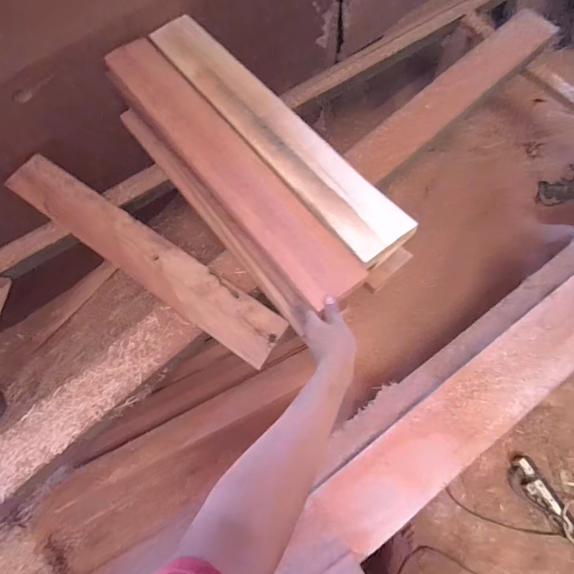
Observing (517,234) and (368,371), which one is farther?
(517,234)

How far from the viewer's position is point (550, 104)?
1.230 metres

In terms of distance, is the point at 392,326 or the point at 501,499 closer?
the point at 392,326

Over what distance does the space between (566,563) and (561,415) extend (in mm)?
450

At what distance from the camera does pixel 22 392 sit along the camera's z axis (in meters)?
1.312

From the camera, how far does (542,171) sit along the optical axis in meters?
1.250

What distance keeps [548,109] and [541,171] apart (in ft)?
0.671

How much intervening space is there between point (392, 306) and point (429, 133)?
0.445m

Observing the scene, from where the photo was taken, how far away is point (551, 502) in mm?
1134

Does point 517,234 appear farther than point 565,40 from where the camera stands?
No

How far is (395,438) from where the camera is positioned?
0.657 metres

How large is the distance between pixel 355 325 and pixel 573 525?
948mm

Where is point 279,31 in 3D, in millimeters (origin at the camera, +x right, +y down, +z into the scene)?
(-23, -794, 1122)

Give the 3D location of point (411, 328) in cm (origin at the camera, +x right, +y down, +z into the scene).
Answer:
(33.1, 11.1, 96.0)

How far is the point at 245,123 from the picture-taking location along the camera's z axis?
0.743 meters

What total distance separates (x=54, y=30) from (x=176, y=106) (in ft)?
1.187

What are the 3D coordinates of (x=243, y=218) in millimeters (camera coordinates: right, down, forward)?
(-78, -122, 643)

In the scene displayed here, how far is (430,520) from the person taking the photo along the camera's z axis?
46.35 inches

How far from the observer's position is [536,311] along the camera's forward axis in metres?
0.724

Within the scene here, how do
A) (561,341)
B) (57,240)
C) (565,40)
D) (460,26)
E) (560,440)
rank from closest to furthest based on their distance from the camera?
(561,341) → (57,240) → (460,26) → (560,440) → (565,40)

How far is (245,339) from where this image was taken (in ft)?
2.368

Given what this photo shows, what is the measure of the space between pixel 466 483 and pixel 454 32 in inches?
58.31

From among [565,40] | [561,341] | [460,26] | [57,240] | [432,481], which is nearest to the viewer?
[432,481]
